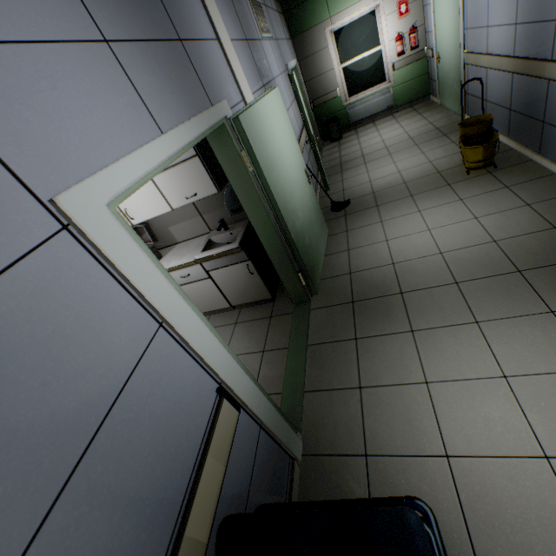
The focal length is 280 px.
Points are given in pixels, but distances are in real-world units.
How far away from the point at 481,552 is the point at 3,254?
2.39m

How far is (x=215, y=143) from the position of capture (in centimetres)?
229

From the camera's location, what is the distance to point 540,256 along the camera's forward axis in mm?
2549

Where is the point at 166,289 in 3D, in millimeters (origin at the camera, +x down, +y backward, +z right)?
(50, -1192, -479)

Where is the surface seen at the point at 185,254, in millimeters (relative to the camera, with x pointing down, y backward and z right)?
(-299, -3475, -1156)

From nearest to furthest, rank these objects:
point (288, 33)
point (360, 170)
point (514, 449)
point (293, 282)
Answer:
point (514, 449)
point (293, 282)
point (360, 170)
point (288, 33)

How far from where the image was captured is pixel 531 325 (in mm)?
2137

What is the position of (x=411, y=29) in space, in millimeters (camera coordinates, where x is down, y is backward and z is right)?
(-5803, -6504, 3120)

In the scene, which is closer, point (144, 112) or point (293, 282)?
point (144, 112)

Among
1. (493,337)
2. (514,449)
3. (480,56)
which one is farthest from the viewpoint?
(480,56)

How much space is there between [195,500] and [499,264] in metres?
3.07

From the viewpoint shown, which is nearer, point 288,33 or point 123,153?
point 123,153

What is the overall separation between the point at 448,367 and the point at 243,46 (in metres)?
3.83

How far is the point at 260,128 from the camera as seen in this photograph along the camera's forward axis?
256 cm

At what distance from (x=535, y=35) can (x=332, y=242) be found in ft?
10.5

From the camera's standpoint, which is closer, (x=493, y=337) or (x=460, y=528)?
(x=460, y=528)

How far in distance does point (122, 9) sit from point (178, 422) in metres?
1.96

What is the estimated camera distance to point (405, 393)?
2.13 metres

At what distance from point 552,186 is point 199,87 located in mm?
3880

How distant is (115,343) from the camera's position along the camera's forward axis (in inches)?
37.8

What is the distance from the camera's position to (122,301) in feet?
3.34

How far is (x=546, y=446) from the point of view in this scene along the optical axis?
5.28 feet

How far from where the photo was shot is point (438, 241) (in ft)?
10.6
